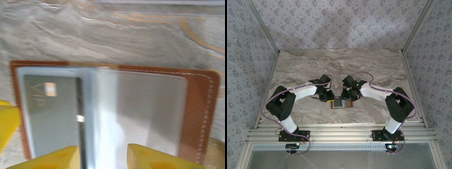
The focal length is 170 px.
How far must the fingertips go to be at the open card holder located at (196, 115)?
66 millimetres away.
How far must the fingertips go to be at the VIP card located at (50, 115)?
66 millimetres away.
